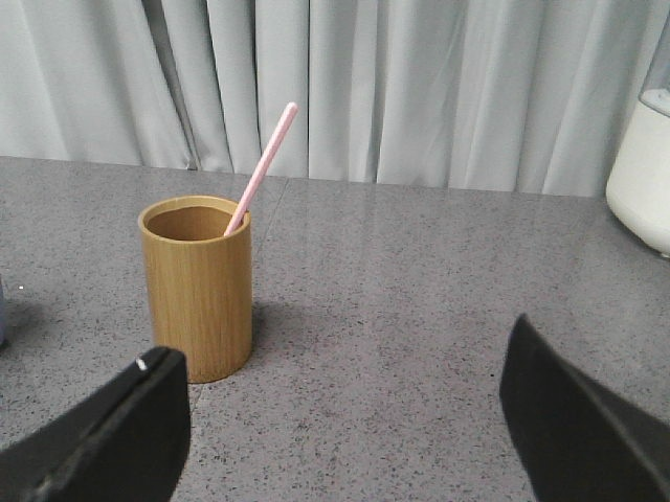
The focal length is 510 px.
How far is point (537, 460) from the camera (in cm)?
9.8
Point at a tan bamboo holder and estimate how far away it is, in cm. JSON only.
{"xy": [197, 288], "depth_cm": 37.6}
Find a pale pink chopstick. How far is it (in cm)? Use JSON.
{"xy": [263, 166], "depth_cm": 38.2}
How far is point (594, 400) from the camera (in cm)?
8.4
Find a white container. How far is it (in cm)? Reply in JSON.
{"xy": [644, 173], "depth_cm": 63.9}
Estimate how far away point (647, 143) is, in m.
0.637
